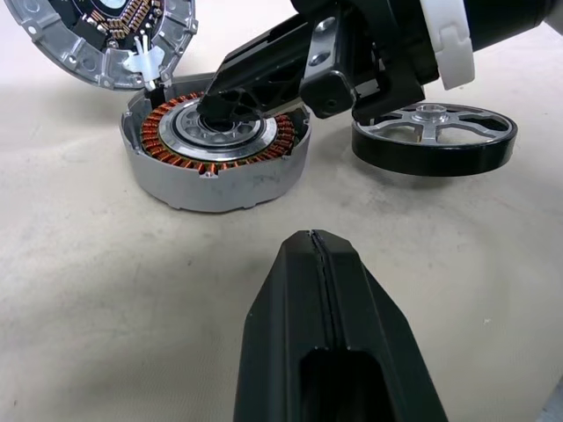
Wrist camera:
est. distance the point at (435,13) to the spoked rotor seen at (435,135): 8.3 cm
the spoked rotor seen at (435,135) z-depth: 17.6 cm
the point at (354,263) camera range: 7.4 cm
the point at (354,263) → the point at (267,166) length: 8.5 cm
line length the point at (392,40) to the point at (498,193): 12.1 cm
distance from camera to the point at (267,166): 15.1 cm
